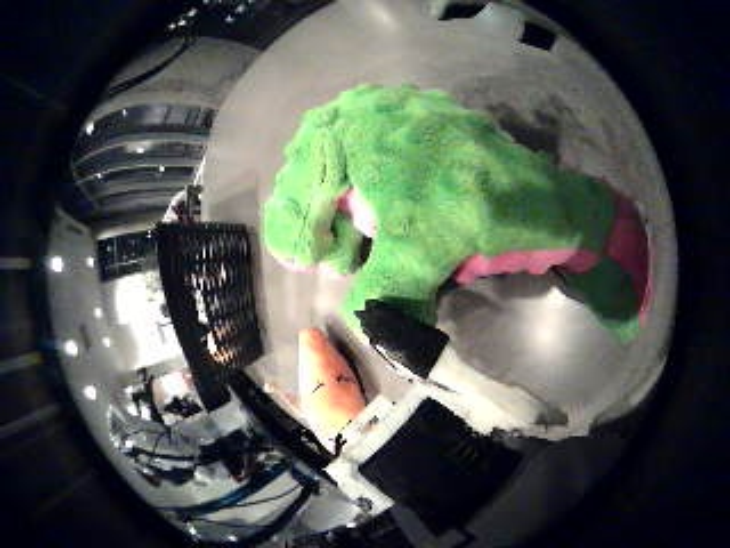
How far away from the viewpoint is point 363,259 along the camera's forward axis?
5.45 inches

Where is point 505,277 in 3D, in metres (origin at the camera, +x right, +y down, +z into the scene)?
(0.089, 0.005, 0.088)

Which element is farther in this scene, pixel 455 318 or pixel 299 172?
pixel 455 318

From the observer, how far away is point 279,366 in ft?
0.861

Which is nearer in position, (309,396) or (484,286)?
(484,286)

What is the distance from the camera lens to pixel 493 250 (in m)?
0.044

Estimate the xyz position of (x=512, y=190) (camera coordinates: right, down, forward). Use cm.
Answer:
(3.8, -2.0, 3.2)

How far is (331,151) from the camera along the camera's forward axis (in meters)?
0.062

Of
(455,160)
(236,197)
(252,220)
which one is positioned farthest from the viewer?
(236,197)

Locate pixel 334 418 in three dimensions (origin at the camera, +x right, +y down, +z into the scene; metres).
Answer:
(-0.025, 0.132, 0.119)

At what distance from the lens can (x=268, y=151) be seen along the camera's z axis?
0.635 feet

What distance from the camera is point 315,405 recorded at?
0.121 m

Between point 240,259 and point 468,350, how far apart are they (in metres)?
0.304

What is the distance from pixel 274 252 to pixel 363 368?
139mm

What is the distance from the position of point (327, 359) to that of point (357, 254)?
9.4cm

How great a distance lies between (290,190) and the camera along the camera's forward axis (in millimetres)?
81

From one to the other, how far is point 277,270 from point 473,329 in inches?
8.68

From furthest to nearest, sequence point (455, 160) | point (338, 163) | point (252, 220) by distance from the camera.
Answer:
point (252, 220)
point (338, 163)
point (455, 160)

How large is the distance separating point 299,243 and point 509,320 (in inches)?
5.36

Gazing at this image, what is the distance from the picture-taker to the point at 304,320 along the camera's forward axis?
19.4 cm

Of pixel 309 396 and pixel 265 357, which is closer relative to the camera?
pixel 309 396

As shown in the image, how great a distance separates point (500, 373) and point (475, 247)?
117 millimetres

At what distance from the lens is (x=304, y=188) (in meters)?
0.075
